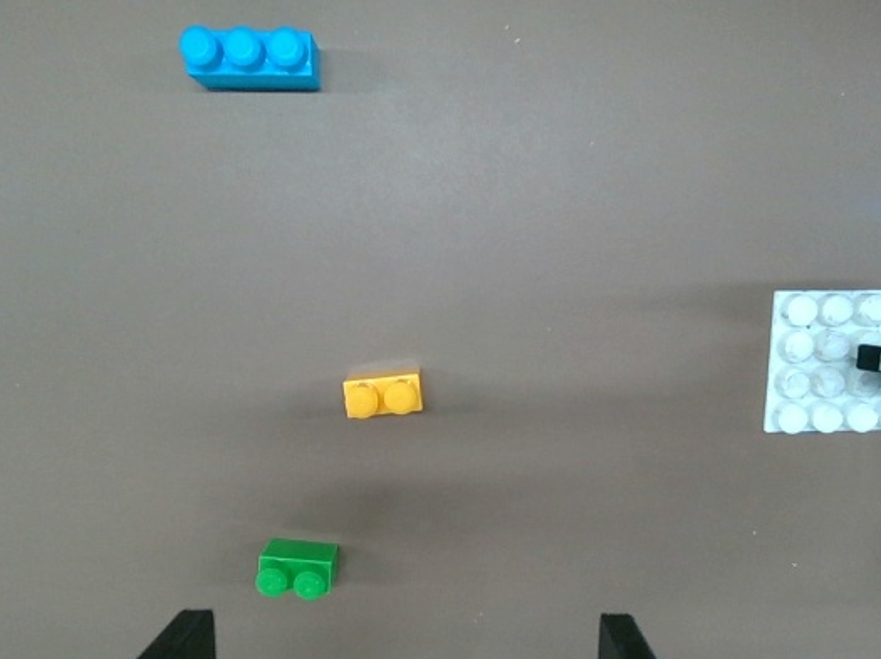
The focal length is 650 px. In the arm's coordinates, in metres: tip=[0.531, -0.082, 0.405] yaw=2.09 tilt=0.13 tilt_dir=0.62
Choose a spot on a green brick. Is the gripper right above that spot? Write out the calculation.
Green brick: at (296, 565)
Where the gripper would land: (433, 352)
Gap right in the image: about -0.122 m
Gap up in the image: about -0.175 m
Image right, in the arm's axes = (cos(yaw), sin(yaw)) = (cos(2.09), sin(2.09)) = (-0.496, 0.868)
Image up, in the arm's axes = (-sin(yaw), cos(yaw)) = (-0.868, -0.496)
Move = gap right * image right + gap up * image up = -0.122 * (-0.496, 0.868) + (-0.175) * (-0.868, -0.496) = (0.212, -0.019) m
Target = tip + move = (0.531, -0.082) + (0.212, -0.019) = (0.743, -0.101) m
Length of the move = sqrt(0.212^2 + (-0.019)^2) = 0.213 m
Lined up (within 0.02 m)? 0.213 >= 0.02, so no
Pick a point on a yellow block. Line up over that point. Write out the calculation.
Yellow block: at (376, 394)
Where the gripper would land: (433, 352)
Gap right in the image: about -0.045 m
Gap up in the image: about -0.026 m
Image right, in the arm's axes = (cos(yaw), sin(yaw)) = (cos(2.09), sin(2.09)) = (-0.496, 0.868)
Image up, in the arm's axes = (-sin(yaw), cos(yaw)) = (-0.868, -0.496)
Move = gap right * image right + gap up * image up = -0.045 * (-0.496, 0.868) + (-0.026) * (-0.868, -0.496) = (0.045, -0.026) m
Target = tip + move = (0.531, -0.082) + (0.045, -0.026) = (0.576, -0.108) m
Length of the move = sqrt(0.045^2 + (-0.026)^2) = 0.052 m
Lined up before the move (within 0.02 m)? 0.052 >= 0.02, so no
